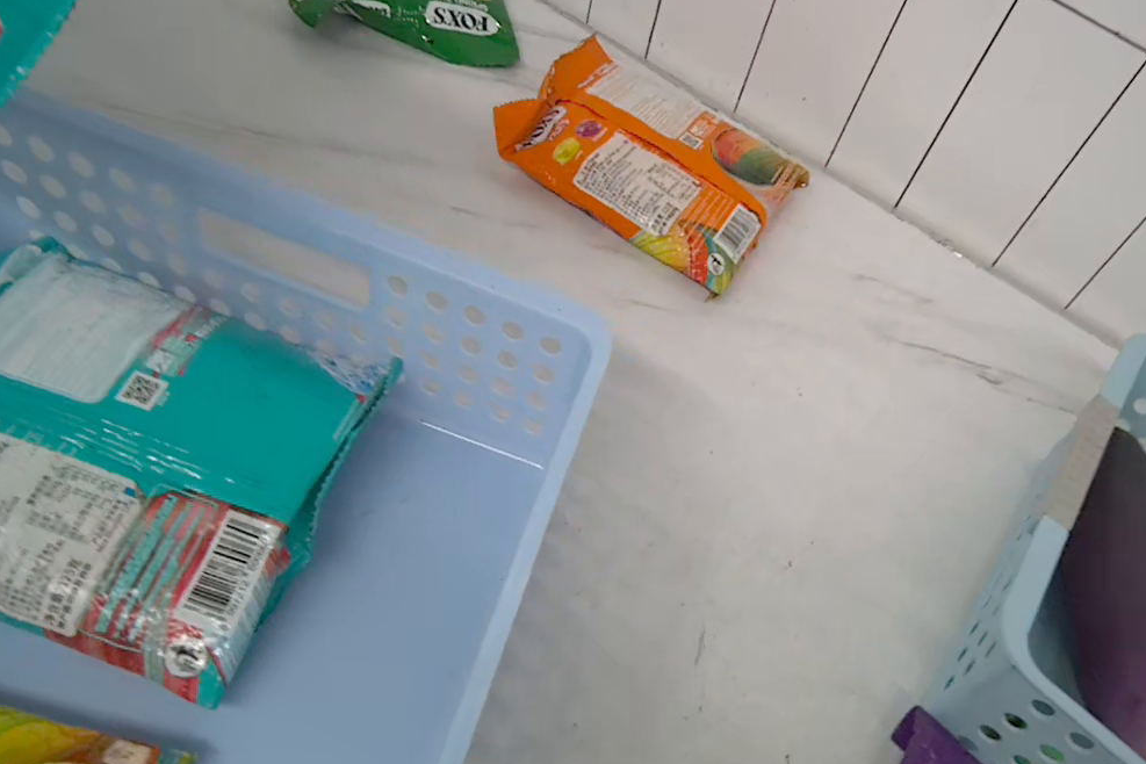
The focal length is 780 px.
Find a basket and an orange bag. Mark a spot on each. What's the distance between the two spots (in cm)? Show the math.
Basket: at (467, 498), depth ≈ 32.2 cm
Orange bag: at (614, 139), depth ≈ 44.5 cm
Gap across the image ≈ 18.9 cm
Depth gap = 44.5 − 32.2 = 12.3 cm
Distance = √(gap across the image² + depth gap²) = √(18.9² + 12.3²) = 22.5 cm
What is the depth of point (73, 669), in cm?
25.3
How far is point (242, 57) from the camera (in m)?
0.438
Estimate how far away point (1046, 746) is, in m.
0.269
